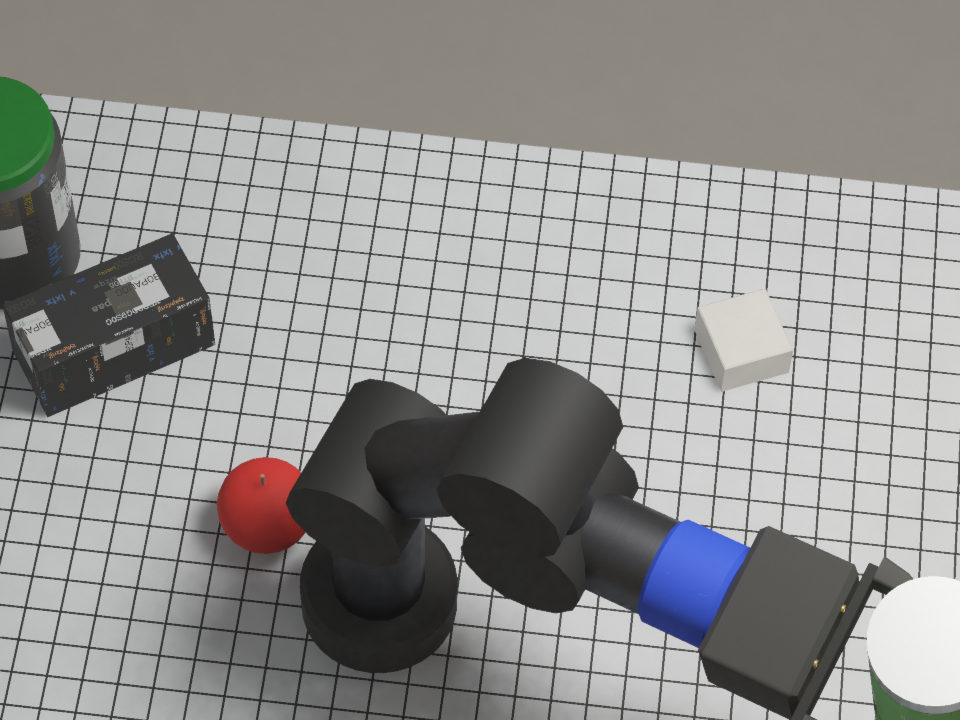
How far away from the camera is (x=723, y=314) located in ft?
6.412

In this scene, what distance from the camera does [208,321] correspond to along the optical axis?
194.4 centimetres

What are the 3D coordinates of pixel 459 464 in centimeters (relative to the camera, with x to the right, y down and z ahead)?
(-1.1, 5.5, 160.0)

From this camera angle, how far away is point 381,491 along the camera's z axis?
1687 mm

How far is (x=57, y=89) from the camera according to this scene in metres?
3.106

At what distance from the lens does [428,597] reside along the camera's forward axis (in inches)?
72.48

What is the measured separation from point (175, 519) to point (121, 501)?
0.037 m

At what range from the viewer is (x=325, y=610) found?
183.6 cm

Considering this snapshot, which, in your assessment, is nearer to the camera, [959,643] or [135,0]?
[959,643]

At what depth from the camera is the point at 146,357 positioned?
1.942m

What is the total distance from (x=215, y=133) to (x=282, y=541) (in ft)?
1.098

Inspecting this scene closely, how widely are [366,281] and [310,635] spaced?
0.263m

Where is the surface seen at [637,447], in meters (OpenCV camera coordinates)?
(0.101, 0.056, 1.937)

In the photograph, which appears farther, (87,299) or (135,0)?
(135,0)

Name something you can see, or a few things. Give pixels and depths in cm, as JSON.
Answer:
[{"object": "block", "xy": [743, 339], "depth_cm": 194.5}]

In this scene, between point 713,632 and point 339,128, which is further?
point 339,128

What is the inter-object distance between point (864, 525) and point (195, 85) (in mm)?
1370

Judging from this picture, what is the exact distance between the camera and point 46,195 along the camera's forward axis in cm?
189.5
